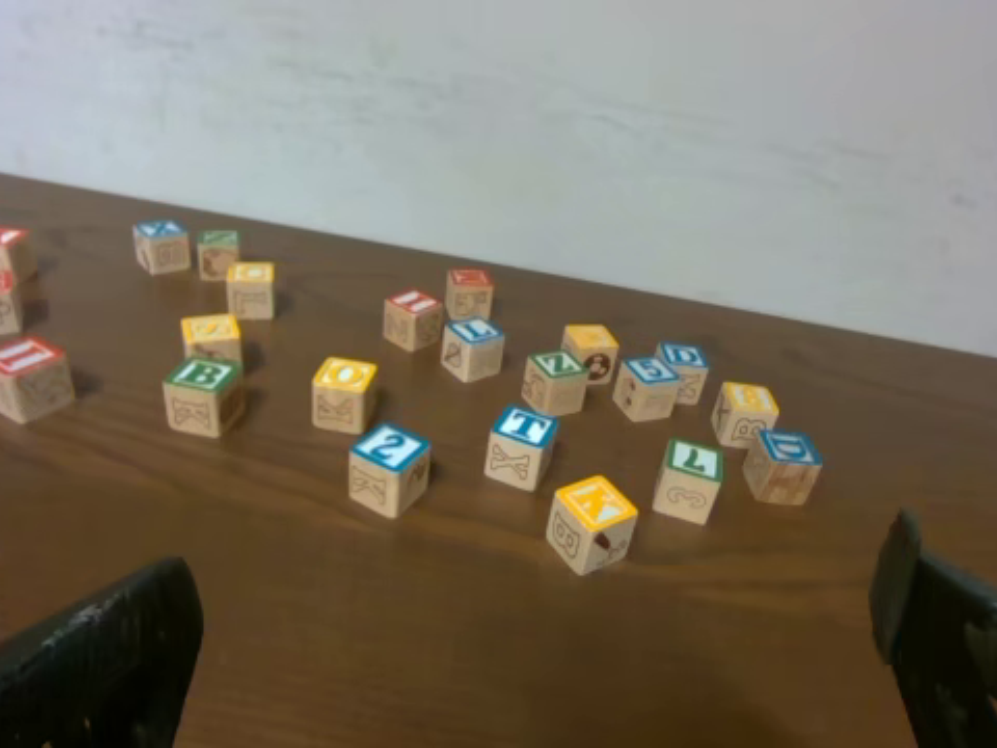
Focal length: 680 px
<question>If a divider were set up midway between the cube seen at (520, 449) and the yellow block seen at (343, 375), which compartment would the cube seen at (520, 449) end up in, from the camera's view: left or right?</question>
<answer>Right</answer>
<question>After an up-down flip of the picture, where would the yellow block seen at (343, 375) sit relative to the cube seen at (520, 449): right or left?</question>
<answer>Left</answer>
